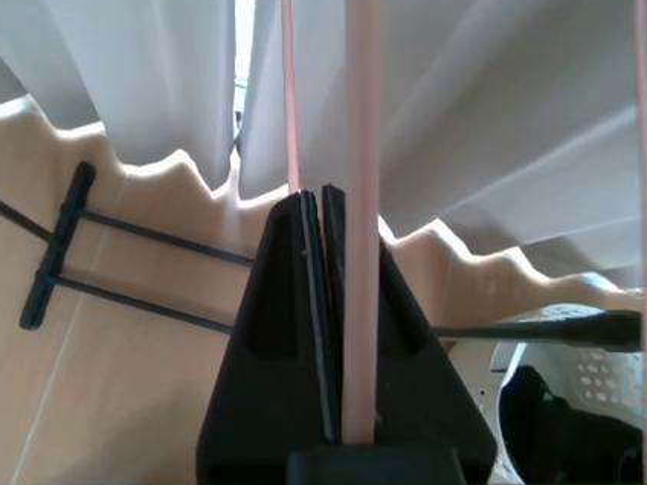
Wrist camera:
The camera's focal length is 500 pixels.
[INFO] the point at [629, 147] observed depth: 741 millimetres
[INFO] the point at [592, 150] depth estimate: 786 millimetres
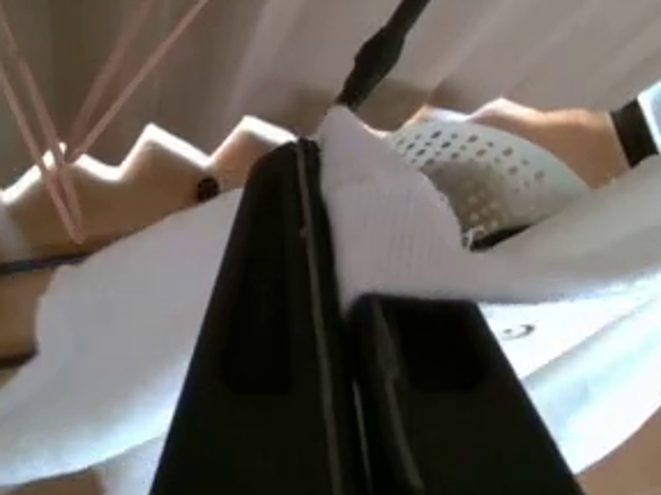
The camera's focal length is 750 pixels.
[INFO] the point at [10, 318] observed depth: 1290 millimetres
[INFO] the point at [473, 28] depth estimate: 1265 millimetres
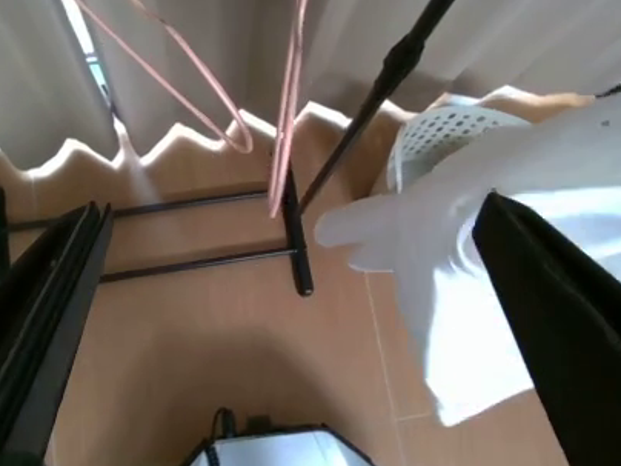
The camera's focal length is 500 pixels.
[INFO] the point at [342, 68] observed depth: 1235 millimetres
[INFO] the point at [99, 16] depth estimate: 765 millimetres
